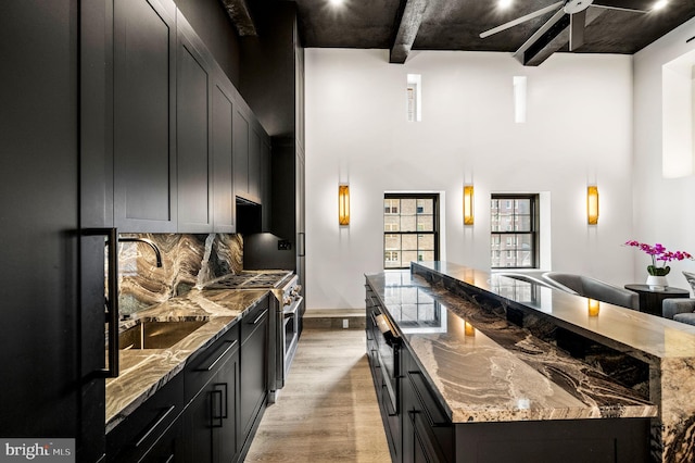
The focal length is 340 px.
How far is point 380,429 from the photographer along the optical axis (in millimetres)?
2389

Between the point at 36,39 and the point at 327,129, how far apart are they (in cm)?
487

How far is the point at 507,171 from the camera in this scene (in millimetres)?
5484

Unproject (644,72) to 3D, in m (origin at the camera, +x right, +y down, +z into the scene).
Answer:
(4.78, -2.56, 5.42)

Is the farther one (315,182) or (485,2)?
(315,182)

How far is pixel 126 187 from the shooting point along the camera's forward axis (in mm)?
1359

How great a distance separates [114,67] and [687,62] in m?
7.25

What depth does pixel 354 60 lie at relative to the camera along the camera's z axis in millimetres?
5316

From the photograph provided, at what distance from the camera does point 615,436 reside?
93 cm

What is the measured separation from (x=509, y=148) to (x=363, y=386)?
446 cm

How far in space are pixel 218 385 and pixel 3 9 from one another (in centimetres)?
154

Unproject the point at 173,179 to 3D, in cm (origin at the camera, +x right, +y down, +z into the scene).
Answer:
(-91, -27, 177)

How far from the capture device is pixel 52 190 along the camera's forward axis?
627mm

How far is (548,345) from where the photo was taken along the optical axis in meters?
1.40

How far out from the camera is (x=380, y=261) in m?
5.37

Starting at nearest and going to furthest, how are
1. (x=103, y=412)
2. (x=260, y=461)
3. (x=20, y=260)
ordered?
(x=20, y=260) → (x=103, y=412) → (x=260, y=461)

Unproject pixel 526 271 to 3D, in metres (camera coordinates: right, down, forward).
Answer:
(2.92, 0.65, 5.50)

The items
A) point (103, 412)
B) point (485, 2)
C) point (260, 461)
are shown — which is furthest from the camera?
point (485, 2)

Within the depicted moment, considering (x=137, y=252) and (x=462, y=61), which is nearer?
(x=137, y=252)

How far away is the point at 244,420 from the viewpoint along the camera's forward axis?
2.03 metres

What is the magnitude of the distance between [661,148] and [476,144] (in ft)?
8.96

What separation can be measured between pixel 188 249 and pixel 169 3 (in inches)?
69.8
